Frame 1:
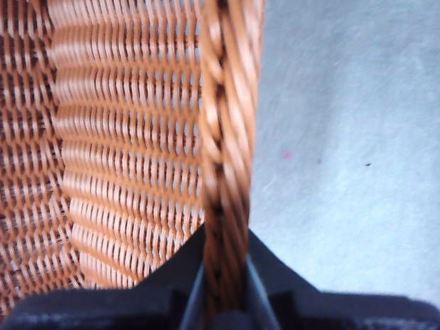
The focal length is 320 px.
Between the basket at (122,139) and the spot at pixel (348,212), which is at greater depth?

the spot at pixel (348,212)

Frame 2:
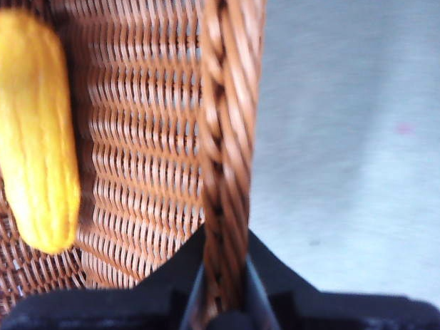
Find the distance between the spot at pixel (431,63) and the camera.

28.4cm

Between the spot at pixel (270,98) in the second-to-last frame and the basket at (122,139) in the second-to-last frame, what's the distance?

21.8cm

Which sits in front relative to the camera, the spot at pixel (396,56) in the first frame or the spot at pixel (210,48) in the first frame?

the spot at pixel (210,48) in the first frame

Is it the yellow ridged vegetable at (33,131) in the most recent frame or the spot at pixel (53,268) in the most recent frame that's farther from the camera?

the spot at pixel (53,268) in the most recent frame

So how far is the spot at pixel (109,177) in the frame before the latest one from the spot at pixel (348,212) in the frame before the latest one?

27.1cm

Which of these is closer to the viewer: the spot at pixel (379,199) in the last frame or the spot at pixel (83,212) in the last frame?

the spot at pixel (83,212) in the last frame

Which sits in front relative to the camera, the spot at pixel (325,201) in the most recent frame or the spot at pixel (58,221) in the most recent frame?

the spot at pixel (58,221) in the most recent frame

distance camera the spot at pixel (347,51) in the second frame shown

29.5cm

